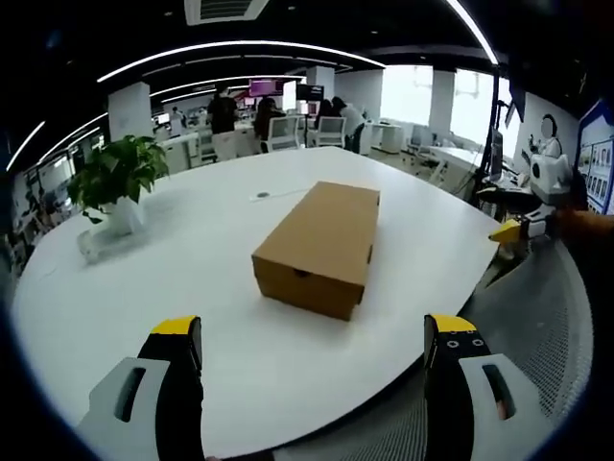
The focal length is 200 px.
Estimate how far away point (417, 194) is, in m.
0.69
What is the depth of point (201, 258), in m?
0.38
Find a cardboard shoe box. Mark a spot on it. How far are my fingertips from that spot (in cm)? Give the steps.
Where the fingertips would meet: pixel (309, 307), depth ≈ 12.4 cm
Cardboard shoe box: pixel (312, 261), depth ≈ 26.1 cm
Ahead = object depth - fingertip depth = 26.1 - 12.4 = 13.7 cm
Right of the fingertips ≈ 0.1 cm
Down from the fingertips ≈ -0.8 cm
Distance = sqrt(ahead^2 + right^2 + down^2) = sqrt(13.7^2 + 0.1^2 + (-0.8)^2) = 13.7 cm
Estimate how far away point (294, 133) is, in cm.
276.1
